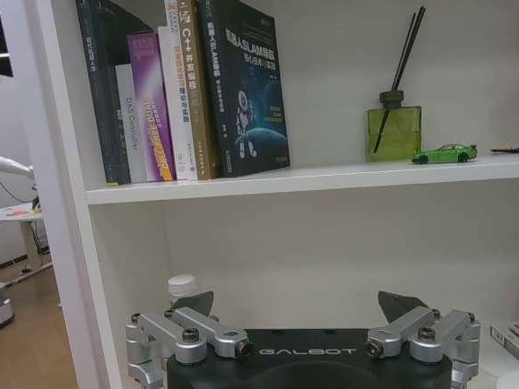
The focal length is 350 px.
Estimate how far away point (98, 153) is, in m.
0.491
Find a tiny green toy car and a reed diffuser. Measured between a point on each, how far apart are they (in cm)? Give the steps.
Tiny green toy car: pixel (453, 153), depth ≈ 46.3 cm
Reed diffuser: pixel (395, 126), depth ≈ 60.5 cm
Offset across the image ≈ 7.7 cm
Depth offset = 60.5 − 46.3 = 14.2 cm
Total distance = √(offset across the image² + depth offset²) = √(7.7² + 14.2²) = 16.2 cm
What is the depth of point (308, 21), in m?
0.612
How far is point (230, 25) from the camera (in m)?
0.489
